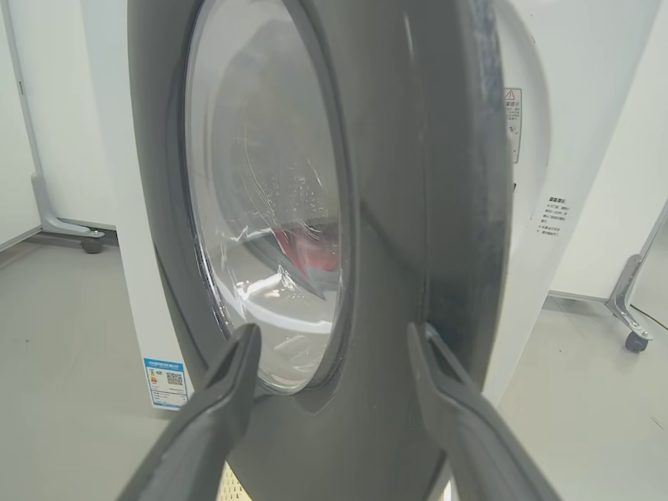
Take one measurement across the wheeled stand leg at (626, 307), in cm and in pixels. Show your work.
Real size ≈ 22.2 cm
Edge pixels: (622, 271), (632, 351)
Size in pixels = sqrt((632 - 622)^2 + (351 - 271)^2) = 81 px
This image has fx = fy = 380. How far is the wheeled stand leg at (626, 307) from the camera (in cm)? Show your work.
Distance = focal length * real size / size in pixels = 380 * 22.2 / 81 = 104.1 cm
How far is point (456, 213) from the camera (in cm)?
11.0
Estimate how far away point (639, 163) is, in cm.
89.8
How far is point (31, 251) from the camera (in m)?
1.04
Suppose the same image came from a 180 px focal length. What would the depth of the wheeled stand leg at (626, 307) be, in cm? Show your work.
Distance = focal length * real size / size in pixels = 180 * 22.2 / 81 = 49.3 cm
